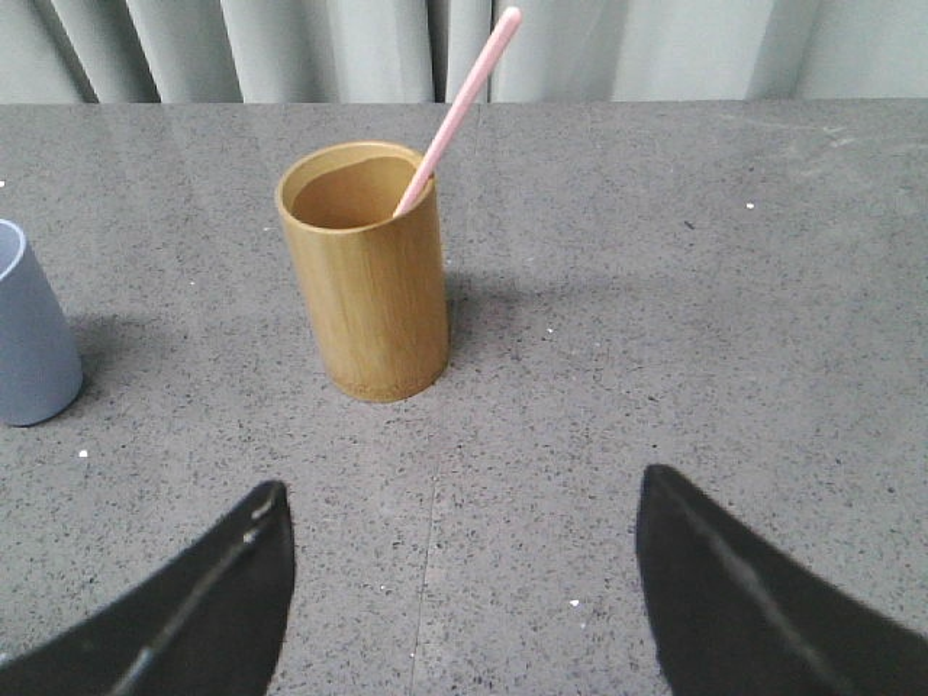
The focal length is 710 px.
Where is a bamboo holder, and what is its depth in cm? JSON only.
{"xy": [366, 264], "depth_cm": 34.5}
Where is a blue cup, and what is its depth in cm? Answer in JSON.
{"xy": [39, 363], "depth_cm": 40.1}
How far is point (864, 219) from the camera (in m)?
0.53
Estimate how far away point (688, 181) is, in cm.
57.6
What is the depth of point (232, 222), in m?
0.56
